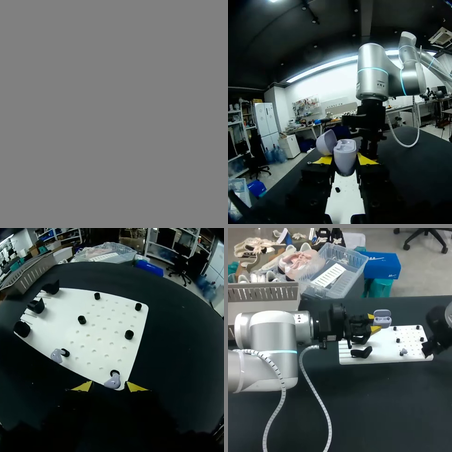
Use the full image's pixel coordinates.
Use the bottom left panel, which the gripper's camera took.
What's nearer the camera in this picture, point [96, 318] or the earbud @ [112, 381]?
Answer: The earbud @ [112, 381] is nearer.
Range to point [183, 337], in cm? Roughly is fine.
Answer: Approximately 16 centimeters.
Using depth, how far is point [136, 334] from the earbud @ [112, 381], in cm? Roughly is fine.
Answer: Best guess: 9 centimeters.
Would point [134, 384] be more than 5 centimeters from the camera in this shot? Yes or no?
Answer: Yes
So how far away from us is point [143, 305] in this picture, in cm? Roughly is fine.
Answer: Approximately 18 centimeters.
